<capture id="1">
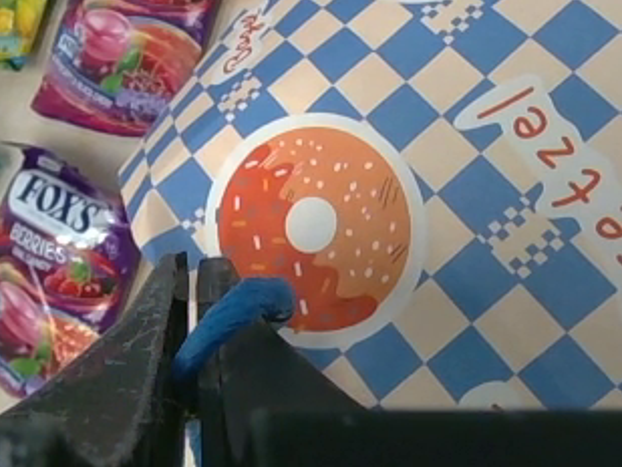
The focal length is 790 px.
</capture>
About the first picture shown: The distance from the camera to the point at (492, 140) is 0.158 m.
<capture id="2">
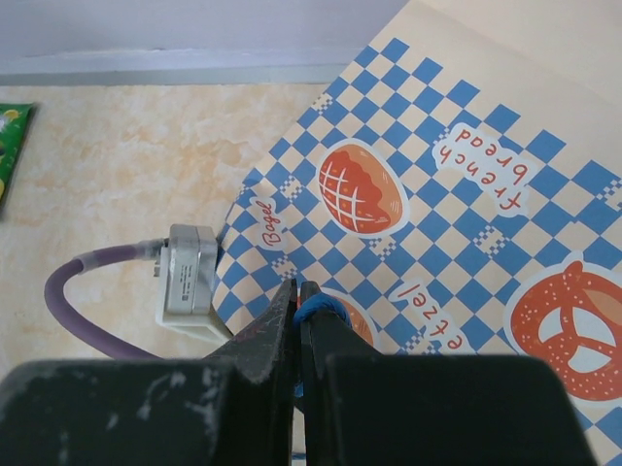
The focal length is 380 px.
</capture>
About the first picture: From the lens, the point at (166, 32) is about 0.456 m away.
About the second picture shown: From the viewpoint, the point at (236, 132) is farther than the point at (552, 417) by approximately 0.370 m.
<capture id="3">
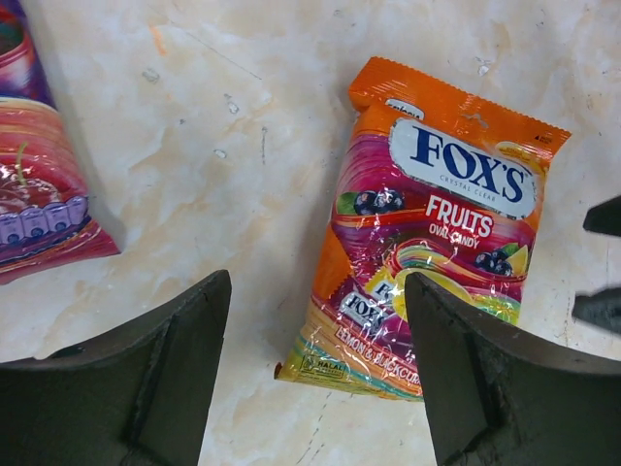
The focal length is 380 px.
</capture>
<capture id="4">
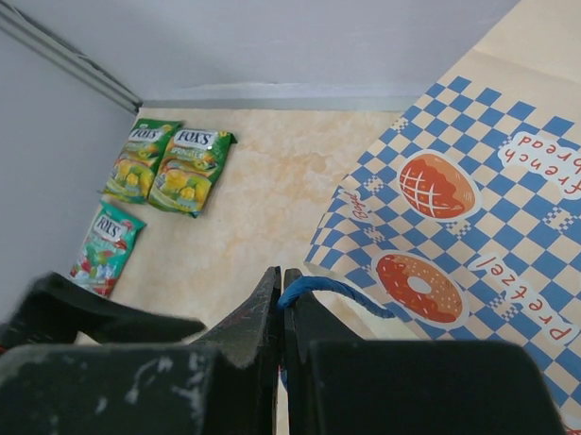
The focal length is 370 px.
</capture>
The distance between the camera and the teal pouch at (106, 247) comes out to 0.632 m.
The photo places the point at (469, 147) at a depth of 0.233 m.
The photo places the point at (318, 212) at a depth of 0.473 m.
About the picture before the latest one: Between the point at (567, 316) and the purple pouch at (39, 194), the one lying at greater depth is the point at (567, 316).
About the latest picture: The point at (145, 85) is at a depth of 0.746 m.
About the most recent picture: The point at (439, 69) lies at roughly 0.426 m from the camera.
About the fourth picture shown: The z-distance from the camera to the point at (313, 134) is 0.517 m.
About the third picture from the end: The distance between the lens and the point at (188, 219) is 0.400 m.
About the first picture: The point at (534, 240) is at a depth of 0.151 m.
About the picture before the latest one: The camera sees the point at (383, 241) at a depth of 0.178 m.
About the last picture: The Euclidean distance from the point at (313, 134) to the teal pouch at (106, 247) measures 0.401 m.
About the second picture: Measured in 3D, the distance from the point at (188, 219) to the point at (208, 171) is 0.055 m.
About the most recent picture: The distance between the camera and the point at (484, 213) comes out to 0.212 m.
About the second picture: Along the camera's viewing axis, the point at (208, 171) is 0.403 m out.
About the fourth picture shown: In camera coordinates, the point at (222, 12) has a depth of 0.464 m.
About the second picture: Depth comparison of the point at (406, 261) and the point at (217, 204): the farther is the point at (217, 204).
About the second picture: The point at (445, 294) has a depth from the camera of 0.185 m.
